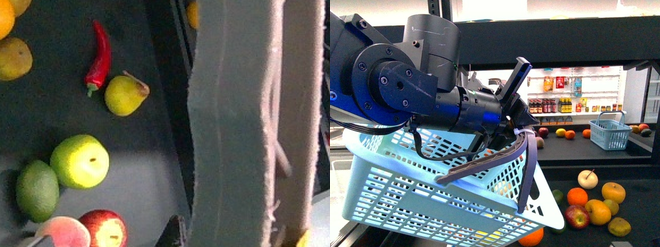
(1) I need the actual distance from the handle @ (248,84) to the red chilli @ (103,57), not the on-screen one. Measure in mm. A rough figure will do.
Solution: Roughly 773 mm in a straight line.
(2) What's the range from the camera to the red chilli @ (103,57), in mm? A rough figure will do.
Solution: About 813 mm from the camera.
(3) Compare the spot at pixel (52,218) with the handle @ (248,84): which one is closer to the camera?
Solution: The nearer one is the handle @ (248,84).
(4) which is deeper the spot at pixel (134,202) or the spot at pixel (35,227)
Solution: Farther: the spot at pixel (134,202)
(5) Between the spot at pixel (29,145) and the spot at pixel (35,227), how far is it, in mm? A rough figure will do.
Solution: They're about 115 mm apart.
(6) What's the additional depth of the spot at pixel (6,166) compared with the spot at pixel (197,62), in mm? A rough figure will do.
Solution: The spot at pixel (6,166) is 534 mm farther back.
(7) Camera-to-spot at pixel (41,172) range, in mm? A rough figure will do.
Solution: Somewhere near 596 mm.
